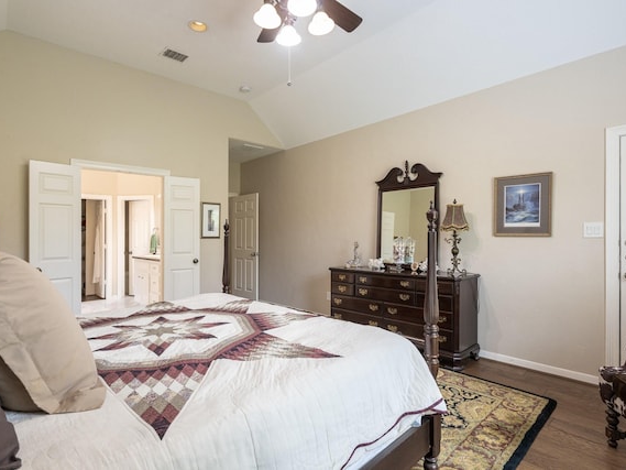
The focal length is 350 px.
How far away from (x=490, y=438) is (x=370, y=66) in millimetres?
3546

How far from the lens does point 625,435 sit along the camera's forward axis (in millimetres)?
1998

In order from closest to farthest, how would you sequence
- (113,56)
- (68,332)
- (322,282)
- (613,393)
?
(68,332), (613,393), (113,56), (322,282)

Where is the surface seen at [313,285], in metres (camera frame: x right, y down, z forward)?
(-0.01, 0.77, 5.28)

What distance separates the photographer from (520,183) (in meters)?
3.32

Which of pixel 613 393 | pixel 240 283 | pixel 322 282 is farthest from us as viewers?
pixel 240 283

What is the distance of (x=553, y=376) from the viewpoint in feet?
10.2

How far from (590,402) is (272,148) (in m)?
4.83

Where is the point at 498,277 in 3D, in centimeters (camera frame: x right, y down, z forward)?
(183, 42, 347)

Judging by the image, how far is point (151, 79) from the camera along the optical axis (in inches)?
167

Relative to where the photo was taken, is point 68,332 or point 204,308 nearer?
point 68,332

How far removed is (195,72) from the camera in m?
4.19

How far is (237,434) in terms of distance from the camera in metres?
0.96

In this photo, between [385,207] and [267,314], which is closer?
[267,314]

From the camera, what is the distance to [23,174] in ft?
11.0

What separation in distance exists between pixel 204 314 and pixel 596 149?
11.0 ft

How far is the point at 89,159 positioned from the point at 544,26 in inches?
178

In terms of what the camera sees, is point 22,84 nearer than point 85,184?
Yes

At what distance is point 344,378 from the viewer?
4.25 feet

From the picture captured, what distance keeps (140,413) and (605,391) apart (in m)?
2.51

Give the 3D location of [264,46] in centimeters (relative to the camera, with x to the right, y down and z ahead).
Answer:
(-51, -198, 363)

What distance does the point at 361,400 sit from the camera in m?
1.32

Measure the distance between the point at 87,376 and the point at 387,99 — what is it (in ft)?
13.2
